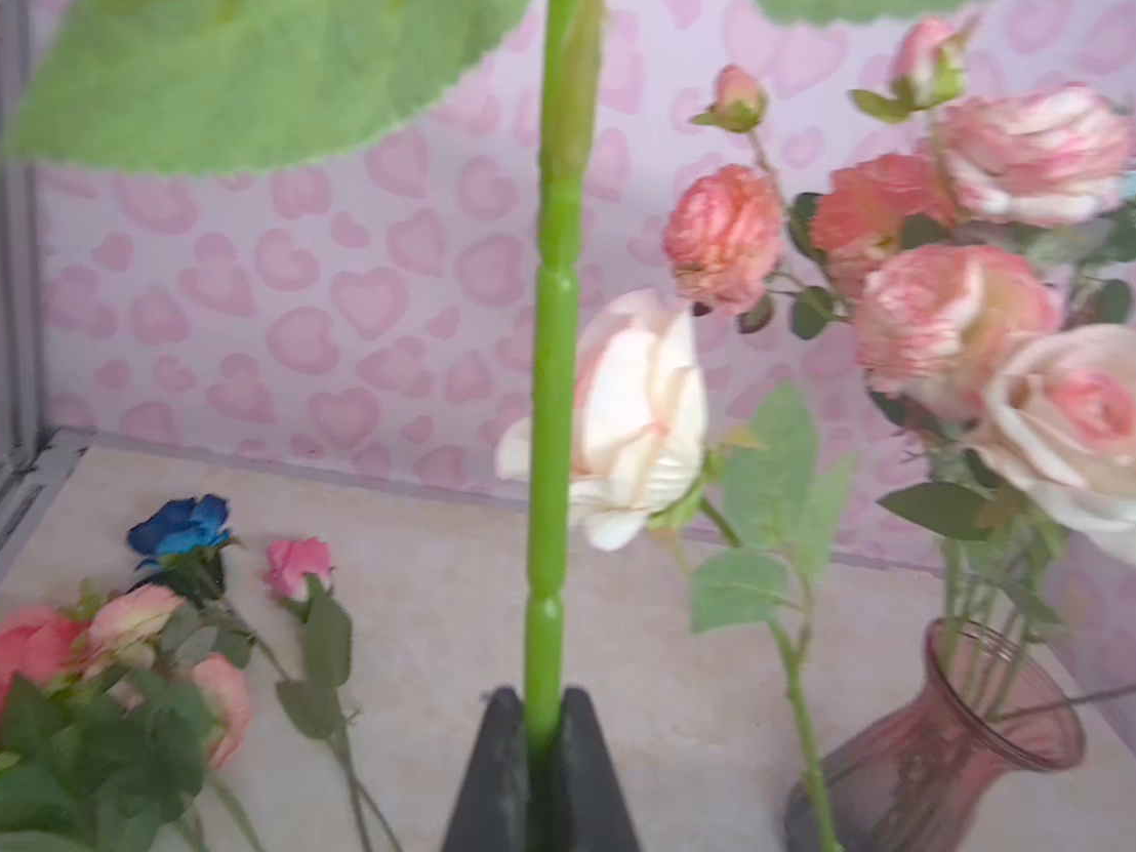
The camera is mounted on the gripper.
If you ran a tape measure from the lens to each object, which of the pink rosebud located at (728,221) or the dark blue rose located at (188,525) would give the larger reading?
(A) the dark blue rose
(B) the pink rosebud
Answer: A
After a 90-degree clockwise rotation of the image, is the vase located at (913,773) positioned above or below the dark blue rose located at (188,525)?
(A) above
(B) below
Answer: B
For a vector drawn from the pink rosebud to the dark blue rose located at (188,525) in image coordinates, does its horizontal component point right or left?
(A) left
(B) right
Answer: A
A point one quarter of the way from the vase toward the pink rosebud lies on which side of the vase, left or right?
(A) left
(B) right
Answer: A
